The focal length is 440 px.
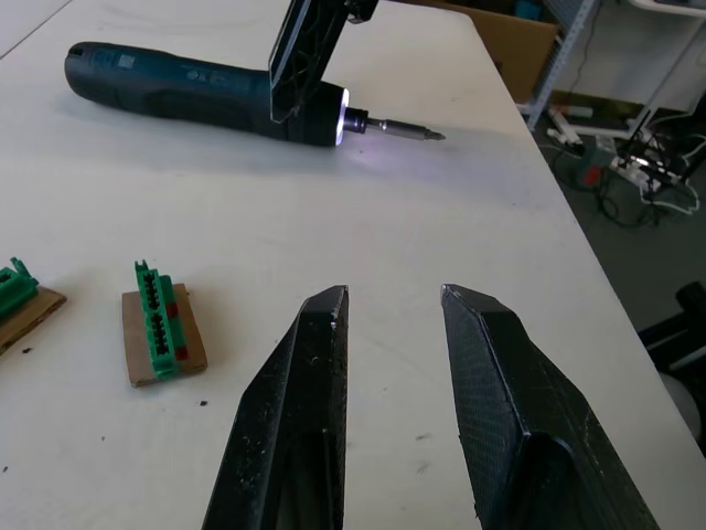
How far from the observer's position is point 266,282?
0.20 meters

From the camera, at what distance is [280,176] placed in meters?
0.26

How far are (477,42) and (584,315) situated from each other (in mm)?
400

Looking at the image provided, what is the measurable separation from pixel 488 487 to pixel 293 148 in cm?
24.7

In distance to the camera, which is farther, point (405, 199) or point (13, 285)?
point (405, 199)

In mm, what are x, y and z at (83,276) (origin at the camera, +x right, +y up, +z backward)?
(-117, -6, -185)

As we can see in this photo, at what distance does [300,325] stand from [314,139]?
0.713 feet

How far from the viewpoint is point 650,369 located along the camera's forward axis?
0.678ft

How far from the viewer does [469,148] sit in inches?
12.64

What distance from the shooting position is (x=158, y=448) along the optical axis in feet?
0.47

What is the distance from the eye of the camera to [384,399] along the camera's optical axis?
0.17 m

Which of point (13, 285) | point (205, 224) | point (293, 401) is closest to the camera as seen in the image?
point (293, 401)

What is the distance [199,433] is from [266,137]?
195mm

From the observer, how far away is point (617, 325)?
8.74 inches

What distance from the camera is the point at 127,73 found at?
0.26m

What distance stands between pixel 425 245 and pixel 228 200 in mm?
110

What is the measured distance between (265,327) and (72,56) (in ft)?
0.70

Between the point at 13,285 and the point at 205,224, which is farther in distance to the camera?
the point at 205,224

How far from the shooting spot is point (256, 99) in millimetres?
258

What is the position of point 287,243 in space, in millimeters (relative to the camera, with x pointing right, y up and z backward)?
(-34, 10, -220)

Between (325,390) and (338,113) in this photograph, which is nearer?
(325,390)

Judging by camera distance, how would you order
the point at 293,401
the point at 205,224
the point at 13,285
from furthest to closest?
1. the point at 205,224
2. the point at 13,285
3. the point at 293,401

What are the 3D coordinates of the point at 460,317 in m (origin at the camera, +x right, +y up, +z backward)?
(0.021, -0.011, -0.087)
